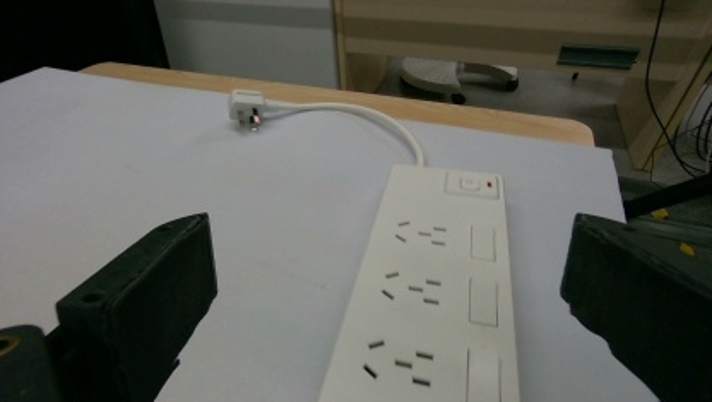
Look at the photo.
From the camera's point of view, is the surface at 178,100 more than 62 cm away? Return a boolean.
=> False
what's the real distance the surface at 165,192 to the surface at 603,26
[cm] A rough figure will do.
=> 134 cm
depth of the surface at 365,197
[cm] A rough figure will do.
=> 31 cm
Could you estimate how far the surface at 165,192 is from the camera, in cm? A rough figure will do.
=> 32 cm
